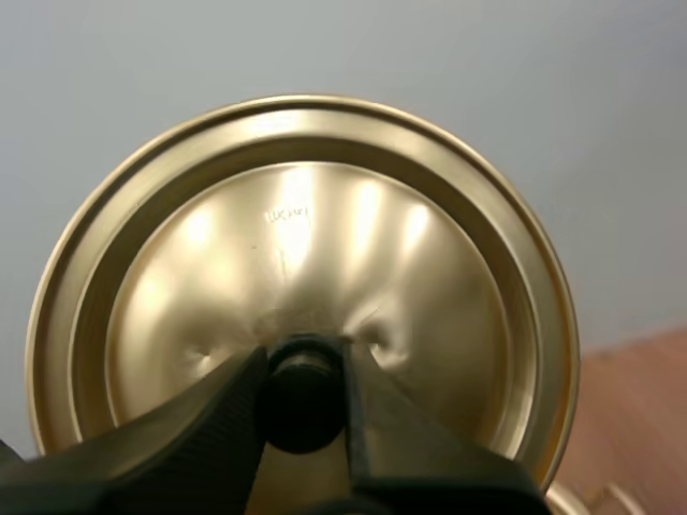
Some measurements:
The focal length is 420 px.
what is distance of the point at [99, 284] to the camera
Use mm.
145 mm.
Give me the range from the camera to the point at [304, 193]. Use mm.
153 mm.
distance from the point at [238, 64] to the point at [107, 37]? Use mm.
86 mm.
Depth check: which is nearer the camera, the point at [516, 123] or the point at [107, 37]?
The point at [107, 37].
